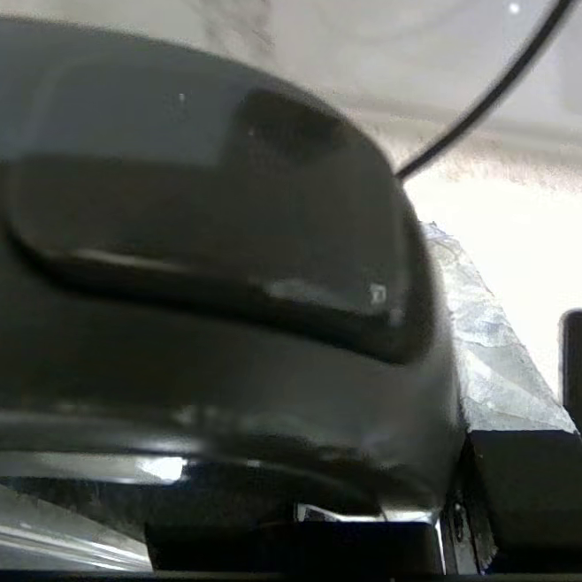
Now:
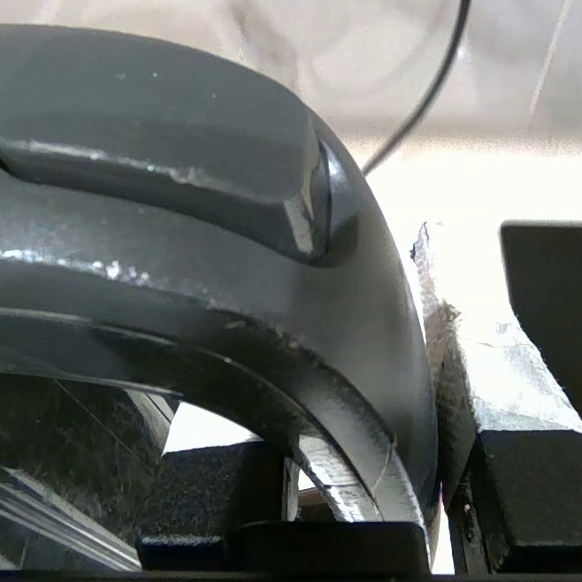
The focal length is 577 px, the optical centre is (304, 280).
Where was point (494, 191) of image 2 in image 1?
[565, 249]
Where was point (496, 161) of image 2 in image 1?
[578, 202]
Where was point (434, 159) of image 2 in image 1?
[480, 184]
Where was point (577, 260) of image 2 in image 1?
out of view
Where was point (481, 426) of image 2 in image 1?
on the gripper
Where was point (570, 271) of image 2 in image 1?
out of view
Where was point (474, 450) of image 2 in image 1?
on the gripper
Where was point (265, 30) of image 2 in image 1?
out of view
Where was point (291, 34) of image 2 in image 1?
out of view
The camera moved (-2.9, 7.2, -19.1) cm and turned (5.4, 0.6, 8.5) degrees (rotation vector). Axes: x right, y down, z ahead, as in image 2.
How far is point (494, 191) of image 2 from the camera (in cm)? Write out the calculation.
Same point in image 1: (565, 249)
Lens distortion: small
With the camera's turn undone = (565, 249) rotated by (-5.4, -0.6, -8.5) degrees = (553, 266)
Shift in y = 266 − 191 = 75 px
Pixels from centre = 266 − 280 = -14 px
Depth = (focal length × move down − pixels from centre × move ahead) ÷ shift = (577 × 7.2 − (-14) × (-19.1)) ÷ 75 = (4154.4 − 267.4) ÷ 75 = 3887 ÷ 75 = 51.8 cm
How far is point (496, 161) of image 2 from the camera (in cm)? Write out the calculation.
Same point in image 1: (578, 202)
Lens distortion: small
With the camera's turn undone = (578, 202) rotated by (-5.4, -0.6, -8.5) degrees = (557, 218)
Shift in x = 557 − 496 = 61 px
Pixels from centre = 557 − 304 = 253 px
Depth = (focal length × move right − pixels from centre × move ahead) ÷ shift = (577 × (-2.9) − 253 × (-19.1)) ÷ 61 = (-1673.3 − (-4832.3)) ÷ 61 = 3159 ÷ 61 = 51.8 cm
